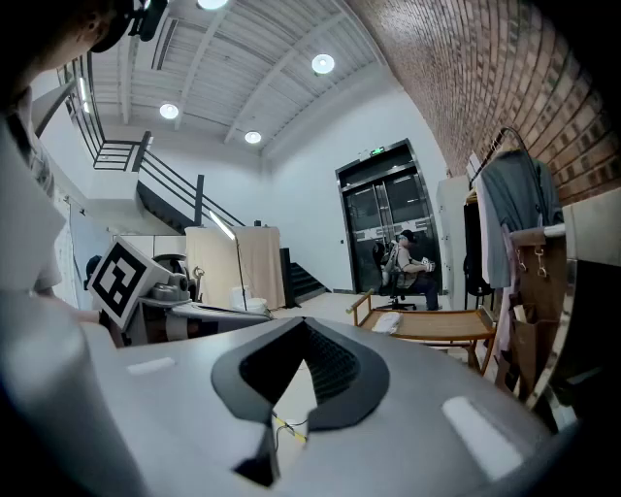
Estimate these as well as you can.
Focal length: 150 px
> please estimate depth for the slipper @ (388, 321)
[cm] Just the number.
65
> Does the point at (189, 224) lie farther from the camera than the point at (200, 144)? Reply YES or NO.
NO
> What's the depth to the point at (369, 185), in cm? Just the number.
325
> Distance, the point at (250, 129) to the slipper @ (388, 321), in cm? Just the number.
610
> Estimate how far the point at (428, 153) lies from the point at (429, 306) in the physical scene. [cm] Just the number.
286
